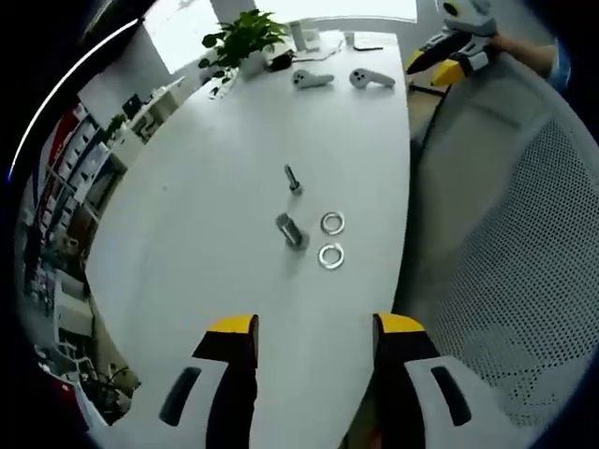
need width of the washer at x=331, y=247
3.5 cm
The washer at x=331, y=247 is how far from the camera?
27.4 cm
